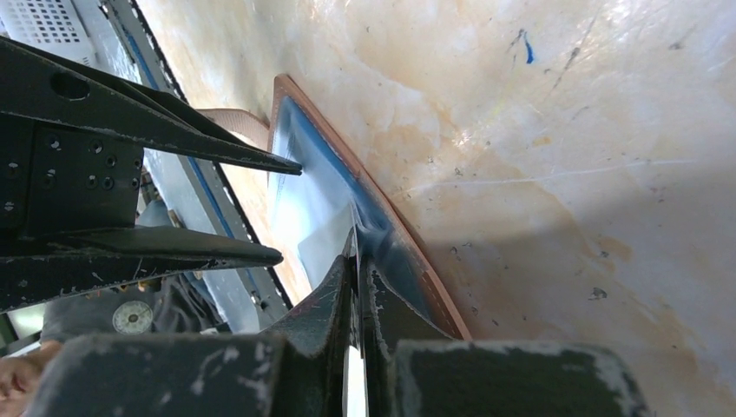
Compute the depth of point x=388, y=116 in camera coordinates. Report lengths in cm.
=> about 11.4 centimetres
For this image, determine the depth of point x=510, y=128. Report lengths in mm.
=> about 82 millimetres
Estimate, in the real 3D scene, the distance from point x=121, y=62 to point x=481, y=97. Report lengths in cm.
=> about 55.4 centimetres
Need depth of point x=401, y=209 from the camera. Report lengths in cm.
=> about 12.9 centimetres
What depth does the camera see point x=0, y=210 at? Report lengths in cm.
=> about 12.4 centimetres
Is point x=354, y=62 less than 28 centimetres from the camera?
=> yes
